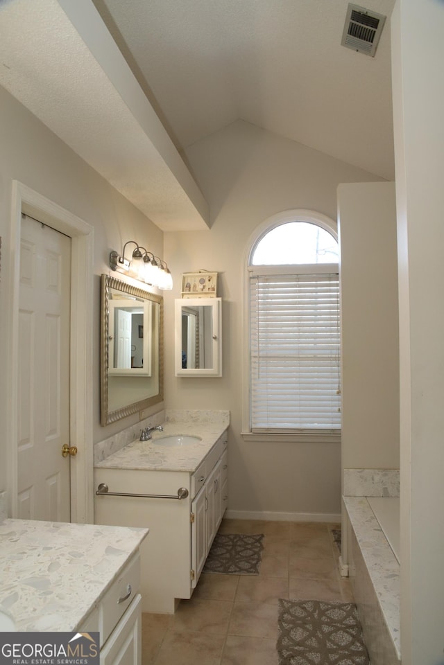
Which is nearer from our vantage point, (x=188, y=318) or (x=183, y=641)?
(x=183, y=641)

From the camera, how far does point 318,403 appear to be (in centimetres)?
378

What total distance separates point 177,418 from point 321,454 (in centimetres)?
126

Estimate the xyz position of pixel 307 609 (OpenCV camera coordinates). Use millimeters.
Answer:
(473, 1535, 2475)

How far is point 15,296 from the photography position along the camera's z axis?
1.79m

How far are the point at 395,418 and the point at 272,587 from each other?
4.21ft

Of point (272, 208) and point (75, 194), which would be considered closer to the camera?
point (75, 194)

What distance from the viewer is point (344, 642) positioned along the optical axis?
2.19 meters

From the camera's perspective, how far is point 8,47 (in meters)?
1.52

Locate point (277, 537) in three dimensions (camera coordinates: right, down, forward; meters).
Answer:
(0.43, 1.58, 3.46)

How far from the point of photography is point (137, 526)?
2.55 m

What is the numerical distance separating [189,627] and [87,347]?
1.58 m

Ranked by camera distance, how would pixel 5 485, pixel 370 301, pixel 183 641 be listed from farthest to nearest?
pixel 370 301, pixel 183 641, pixel 5 485

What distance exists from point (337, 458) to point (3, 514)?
274 cm

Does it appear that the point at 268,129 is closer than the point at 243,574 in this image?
No

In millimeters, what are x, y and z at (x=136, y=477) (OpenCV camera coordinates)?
(-481, 816, 2514)

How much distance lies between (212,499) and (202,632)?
849 mm

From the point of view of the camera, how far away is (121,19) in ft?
7.86

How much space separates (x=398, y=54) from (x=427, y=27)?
94 mm

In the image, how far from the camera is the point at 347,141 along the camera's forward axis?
11.2ft

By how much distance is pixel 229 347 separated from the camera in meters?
3.88

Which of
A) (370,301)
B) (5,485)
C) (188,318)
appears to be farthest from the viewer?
(188,318)

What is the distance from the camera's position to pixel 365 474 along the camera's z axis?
2.81 meters
